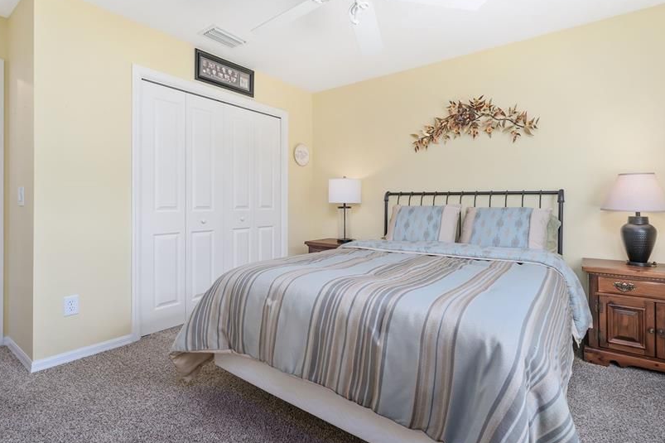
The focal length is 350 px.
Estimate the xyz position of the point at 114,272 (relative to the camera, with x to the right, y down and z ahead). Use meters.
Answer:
(-1.60, 0.37, 2.62)

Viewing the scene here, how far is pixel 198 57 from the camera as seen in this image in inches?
121

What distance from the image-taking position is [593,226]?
104 inches

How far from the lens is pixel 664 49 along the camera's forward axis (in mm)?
2364

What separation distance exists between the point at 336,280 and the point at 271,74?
116 inches

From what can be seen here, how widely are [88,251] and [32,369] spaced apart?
0.76 meters

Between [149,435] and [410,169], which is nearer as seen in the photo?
[149,435]

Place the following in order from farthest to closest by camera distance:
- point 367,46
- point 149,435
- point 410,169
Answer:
point 410,169 → point 367,46 → point 149,435

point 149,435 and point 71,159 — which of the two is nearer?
point 149,435

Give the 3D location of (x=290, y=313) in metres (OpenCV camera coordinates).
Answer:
(-0.18, 0.39, 1.51)

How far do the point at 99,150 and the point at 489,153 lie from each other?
122 inches

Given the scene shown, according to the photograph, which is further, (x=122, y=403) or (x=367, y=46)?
(x=367, y=46)

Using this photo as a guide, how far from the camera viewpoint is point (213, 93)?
3.23 m

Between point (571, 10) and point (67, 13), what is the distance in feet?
11.4

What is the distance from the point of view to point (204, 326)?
5.97 feet

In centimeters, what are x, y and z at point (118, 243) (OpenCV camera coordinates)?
(-158, 16, 262)

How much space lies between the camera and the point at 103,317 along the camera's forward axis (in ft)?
8.41

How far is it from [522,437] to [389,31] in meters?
2.76

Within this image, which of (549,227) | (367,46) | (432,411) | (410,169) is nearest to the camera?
(432,411)

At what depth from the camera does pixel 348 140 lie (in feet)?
13.2

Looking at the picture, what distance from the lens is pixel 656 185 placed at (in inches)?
86.7

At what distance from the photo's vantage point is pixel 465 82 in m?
3.17

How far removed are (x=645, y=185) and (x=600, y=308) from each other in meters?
0.83
